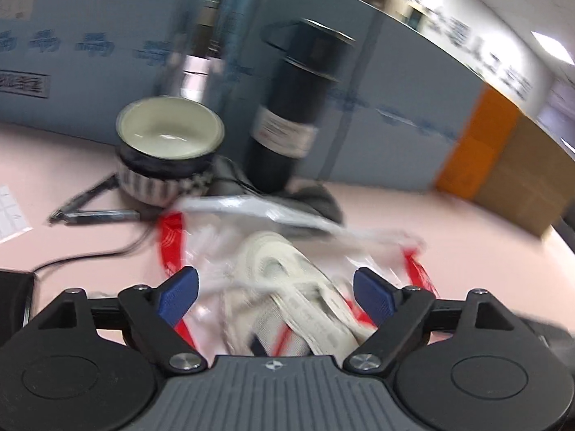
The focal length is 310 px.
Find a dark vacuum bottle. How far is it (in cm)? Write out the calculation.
Position in the image: (283, 134)
Opposite edges: (266, 98), (317, 118)
Apparent size = sqrt((317 - 266)^2 + (118 - 98)^2) = 55 px
Physical size: about 5.9 cm
Distance = focal length * physical size / apparent size = 310 * 5.9 / 55 = 33.3 cm
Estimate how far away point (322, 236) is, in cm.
33.2
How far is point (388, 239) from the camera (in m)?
0.37
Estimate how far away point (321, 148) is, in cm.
45.6
